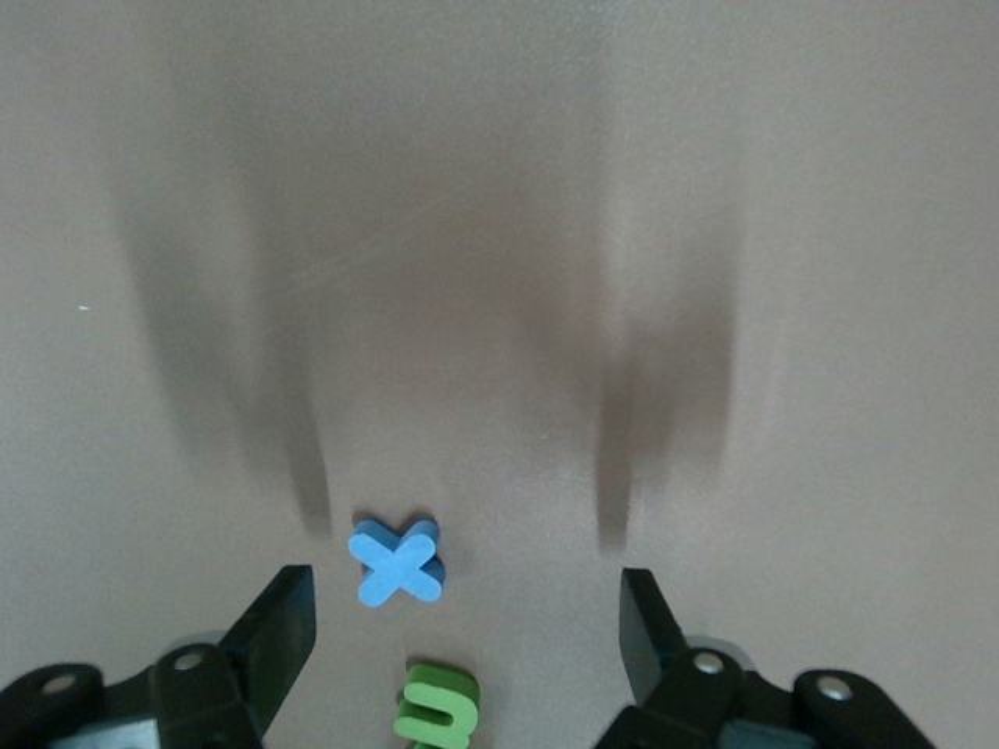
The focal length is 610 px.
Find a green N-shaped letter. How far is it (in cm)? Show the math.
Pixel: (439, 710)
Edge pixels: (402, 700), (476, 720)
Apparent size = sqrt((476 - 402)^2 + (720 - 700)^2) = 77 px
Actual size: about 2.4 cm
Distance = focal length * actual size / apparent size = 610 * 2.4 / 77 = 19.0 cm
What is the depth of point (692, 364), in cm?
15.2
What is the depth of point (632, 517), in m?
0.166
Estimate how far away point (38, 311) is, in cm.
15.6
